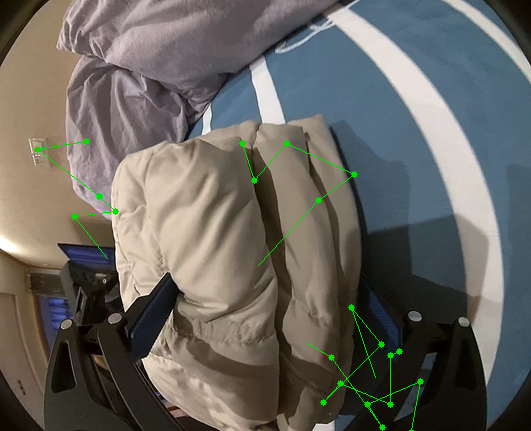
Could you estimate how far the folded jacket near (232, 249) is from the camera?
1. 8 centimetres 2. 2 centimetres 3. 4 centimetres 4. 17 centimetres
1
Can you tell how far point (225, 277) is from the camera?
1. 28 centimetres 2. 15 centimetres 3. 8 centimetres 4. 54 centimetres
3
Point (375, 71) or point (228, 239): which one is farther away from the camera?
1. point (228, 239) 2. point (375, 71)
2
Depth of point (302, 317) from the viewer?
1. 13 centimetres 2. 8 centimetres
2
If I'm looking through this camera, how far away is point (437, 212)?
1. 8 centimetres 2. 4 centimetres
1
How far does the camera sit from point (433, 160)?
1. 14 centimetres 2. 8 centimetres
2
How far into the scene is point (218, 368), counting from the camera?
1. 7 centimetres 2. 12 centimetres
1
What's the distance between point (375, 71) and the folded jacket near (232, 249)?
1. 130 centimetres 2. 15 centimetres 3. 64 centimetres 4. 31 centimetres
2
